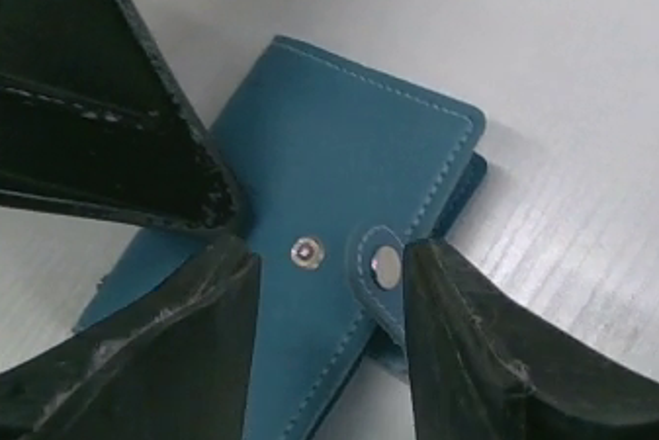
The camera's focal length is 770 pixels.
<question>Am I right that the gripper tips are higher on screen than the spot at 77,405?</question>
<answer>Yes.</answer>
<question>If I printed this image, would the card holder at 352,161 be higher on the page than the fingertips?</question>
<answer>Yes.</answer>
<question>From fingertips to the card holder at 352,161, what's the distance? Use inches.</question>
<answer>About 2 in.</answer>
